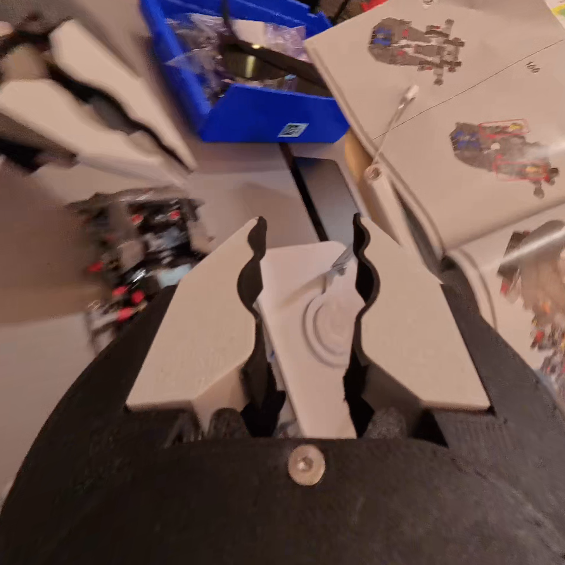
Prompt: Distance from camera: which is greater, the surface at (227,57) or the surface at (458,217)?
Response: the surface at (227,57)

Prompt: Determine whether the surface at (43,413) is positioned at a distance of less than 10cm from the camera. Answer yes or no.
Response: no

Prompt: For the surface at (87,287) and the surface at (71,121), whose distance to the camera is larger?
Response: the surface at (87,287)

